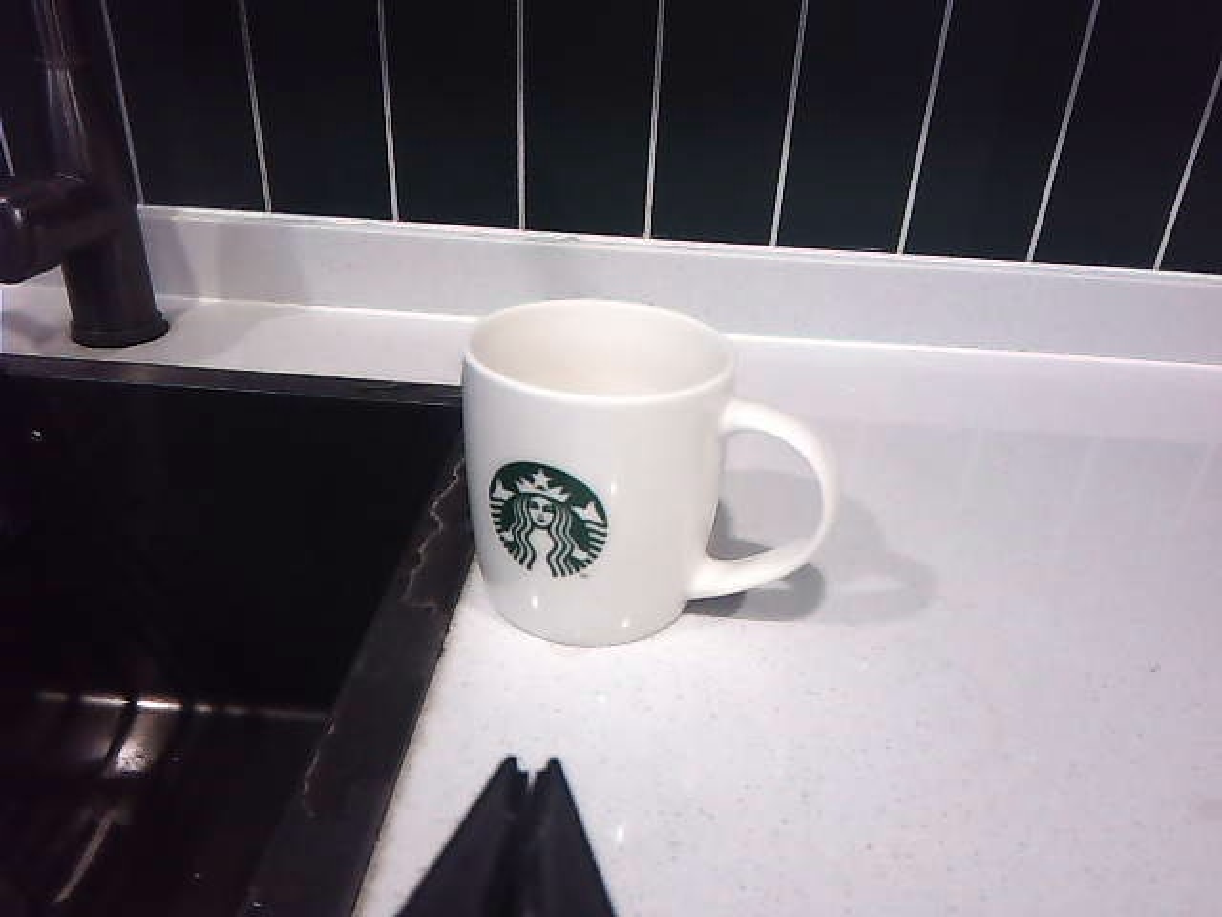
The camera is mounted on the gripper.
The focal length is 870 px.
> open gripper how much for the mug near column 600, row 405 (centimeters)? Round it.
11
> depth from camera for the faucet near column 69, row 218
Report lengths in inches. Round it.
17
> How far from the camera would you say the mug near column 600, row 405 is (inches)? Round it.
9
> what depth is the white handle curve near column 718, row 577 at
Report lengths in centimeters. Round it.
29
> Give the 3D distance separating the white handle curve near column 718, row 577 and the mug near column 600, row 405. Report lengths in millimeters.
83
